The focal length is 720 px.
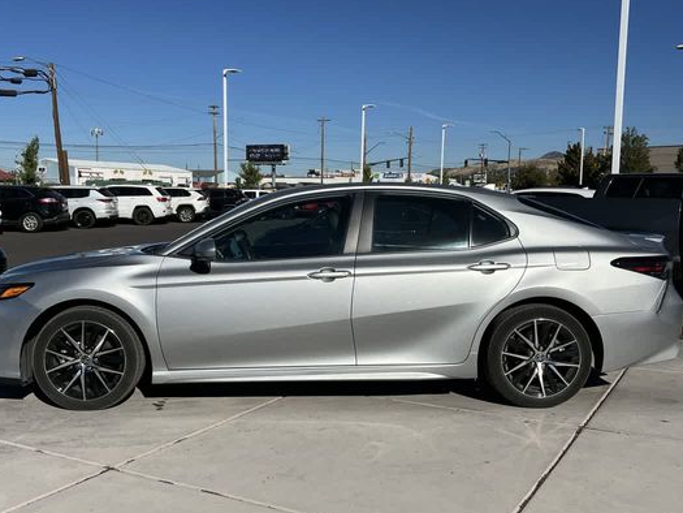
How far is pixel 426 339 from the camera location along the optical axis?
186 inches

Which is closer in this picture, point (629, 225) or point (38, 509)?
point (38, 509)

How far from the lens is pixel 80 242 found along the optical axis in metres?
20.1

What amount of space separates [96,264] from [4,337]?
0.77m

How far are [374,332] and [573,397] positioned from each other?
164 centimetres

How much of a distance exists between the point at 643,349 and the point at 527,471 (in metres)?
1.55

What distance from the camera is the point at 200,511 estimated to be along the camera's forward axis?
3373mm

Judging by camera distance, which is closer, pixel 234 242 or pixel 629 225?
pixel 234 242

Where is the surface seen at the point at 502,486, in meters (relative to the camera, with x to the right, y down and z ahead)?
(0.83, 1.18, 3.68)

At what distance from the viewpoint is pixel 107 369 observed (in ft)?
15.6

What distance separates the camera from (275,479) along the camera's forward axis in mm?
3727

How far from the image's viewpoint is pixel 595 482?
375cm

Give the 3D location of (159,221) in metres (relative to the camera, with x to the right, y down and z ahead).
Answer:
(-8.52, -1.61, 33.24)

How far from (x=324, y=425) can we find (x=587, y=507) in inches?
66.9

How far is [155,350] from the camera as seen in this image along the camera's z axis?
4.70 m

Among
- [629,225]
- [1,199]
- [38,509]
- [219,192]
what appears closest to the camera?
[38,509]

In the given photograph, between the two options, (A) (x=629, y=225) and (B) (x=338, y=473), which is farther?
(A) (x=629, y=225)

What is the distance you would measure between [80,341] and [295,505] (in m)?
2.11

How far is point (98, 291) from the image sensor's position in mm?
4644

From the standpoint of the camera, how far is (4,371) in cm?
469

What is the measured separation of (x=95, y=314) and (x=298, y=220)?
4.90 feet

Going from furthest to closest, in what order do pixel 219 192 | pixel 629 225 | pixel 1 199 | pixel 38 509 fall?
pixel 219 192
pixel 1 199
pixel 629 225
pixel 38 509

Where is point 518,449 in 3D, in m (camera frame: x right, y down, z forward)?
(1.03, 1.13, 4.18)
